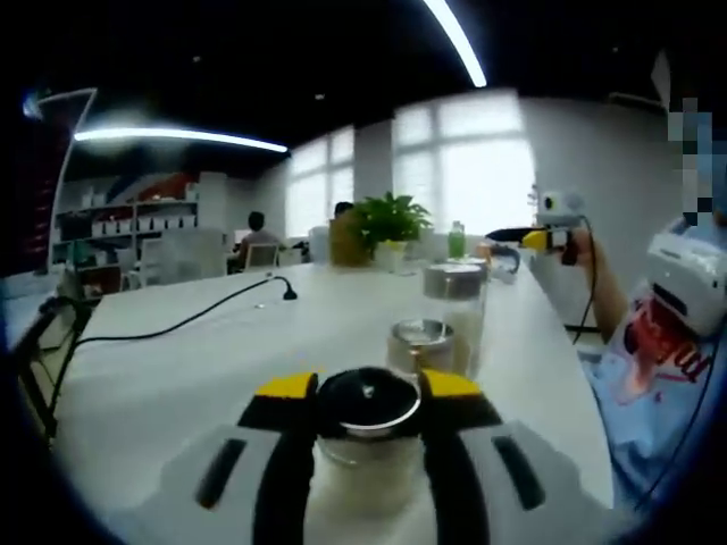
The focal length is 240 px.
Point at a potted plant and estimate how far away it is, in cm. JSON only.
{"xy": [390, 221], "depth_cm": 105.8}
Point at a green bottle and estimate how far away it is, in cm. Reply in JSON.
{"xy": [456, 239], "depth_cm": 85.7}
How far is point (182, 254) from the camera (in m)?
1.115
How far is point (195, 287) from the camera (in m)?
0.690
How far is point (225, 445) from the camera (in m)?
0.046
